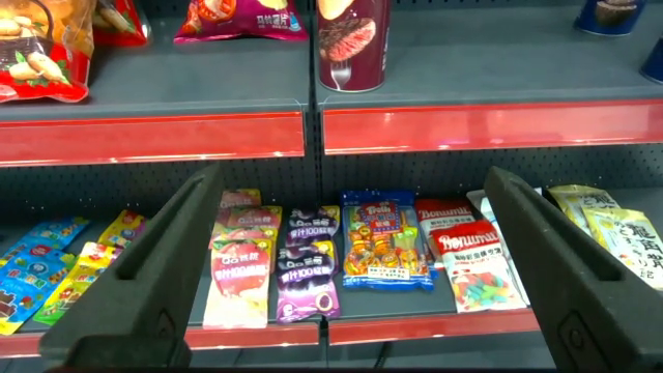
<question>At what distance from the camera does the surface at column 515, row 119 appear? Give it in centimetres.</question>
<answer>29.2 cm</answer>
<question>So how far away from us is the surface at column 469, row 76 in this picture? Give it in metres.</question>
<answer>0.325 m</answer>
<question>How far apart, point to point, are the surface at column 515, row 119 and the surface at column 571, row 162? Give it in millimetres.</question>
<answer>608 mm</answer>
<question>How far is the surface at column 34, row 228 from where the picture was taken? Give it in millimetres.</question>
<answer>724 mm</answer>
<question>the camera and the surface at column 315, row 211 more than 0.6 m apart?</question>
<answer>Yes</answer>
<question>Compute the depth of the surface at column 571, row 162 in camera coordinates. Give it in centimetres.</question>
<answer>76.3 cm</answer>
